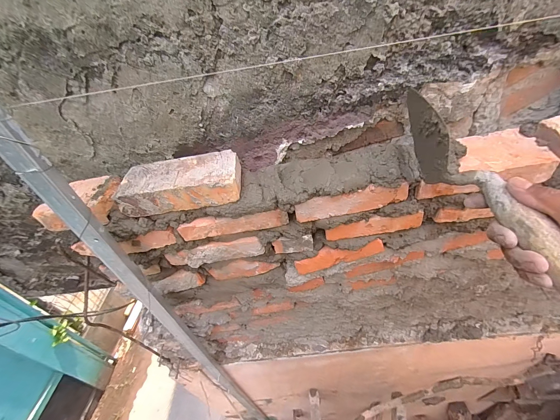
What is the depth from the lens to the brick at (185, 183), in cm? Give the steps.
Opposite edges: (114, 196), (241, 174)
Physical size across the view ~ 20.7 cm
Size in the image = sqrt((241 - 114)**2 + (196 - 174)**2) = 129 px
Focal length ~ 260 px
Depth = focal length * physical size / size in the image = 260 * 20.7 / 129 = 41.7 cm
